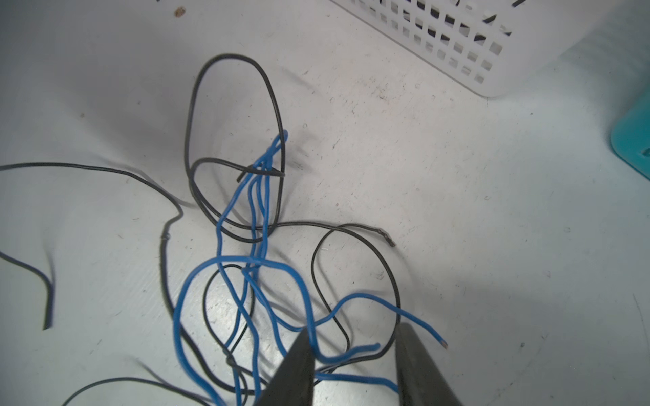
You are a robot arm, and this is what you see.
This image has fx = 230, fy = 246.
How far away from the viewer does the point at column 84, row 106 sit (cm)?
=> approx. 21.4 centimeters
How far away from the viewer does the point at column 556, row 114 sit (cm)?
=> approx. 17.5 centimeters
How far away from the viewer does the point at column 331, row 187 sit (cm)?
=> approx. 17.3 centimeters
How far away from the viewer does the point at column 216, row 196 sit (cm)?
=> approx. 17.9 centimeters
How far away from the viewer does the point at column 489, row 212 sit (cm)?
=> approx. 15.9 centimeters
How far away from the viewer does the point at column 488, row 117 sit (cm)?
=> approx. 17.9 centimeters
